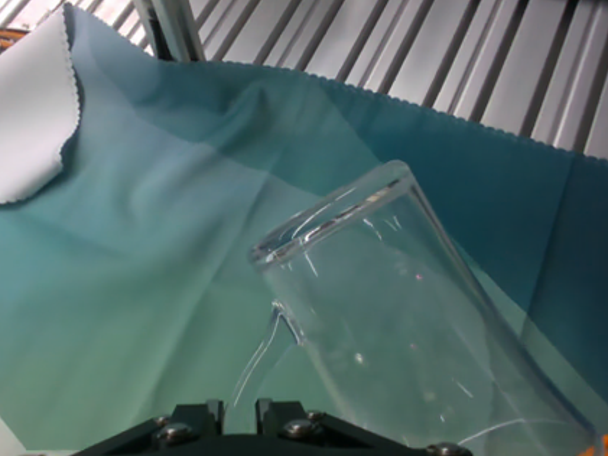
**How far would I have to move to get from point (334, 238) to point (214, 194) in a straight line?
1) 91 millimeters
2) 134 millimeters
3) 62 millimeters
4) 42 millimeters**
2

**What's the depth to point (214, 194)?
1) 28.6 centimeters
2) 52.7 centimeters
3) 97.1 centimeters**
2

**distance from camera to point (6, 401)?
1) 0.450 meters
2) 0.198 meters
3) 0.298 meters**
1

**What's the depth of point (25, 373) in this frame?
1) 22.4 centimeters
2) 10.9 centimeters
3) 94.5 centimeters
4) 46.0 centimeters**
4

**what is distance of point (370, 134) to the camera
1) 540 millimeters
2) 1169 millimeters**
1

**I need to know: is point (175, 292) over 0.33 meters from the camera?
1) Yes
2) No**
1

